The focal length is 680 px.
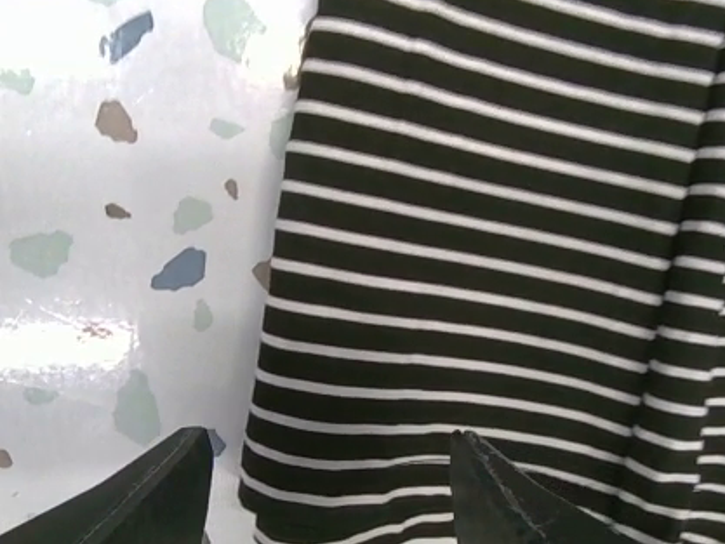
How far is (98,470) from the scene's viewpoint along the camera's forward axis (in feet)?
0.603

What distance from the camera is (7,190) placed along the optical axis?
168 mm

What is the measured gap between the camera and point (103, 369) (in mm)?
180

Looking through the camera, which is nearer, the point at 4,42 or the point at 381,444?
the point at 4,42

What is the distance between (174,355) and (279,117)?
2.71 inches

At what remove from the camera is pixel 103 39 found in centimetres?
16.7

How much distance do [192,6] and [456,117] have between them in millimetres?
70

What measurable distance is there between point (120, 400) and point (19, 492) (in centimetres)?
3.8

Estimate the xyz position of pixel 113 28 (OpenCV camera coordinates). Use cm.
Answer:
(-5.9, -5.8, 16.7)

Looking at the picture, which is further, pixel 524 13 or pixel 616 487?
pixel 616 487

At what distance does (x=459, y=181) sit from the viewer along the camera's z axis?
0.182m

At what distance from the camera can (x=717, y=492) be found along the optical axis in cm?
20.9

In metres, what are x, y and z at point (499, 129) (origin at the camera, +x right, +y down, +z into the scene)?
(0.036, -0.037, 0.182)

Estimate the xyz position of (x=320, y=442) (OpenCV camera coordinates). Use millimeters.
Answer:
(-11, 46, 182)

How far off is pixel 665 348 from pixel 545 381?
0.034 meters

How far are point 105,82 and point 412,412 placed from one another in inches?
4.57

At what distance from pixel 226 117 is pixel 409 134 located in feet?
0.152

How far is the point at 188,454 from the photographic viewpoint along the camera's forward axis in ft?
0.406

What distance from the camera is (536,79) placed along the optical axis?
18.2 cm

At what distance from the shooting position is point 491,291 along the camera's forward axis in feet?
0.618
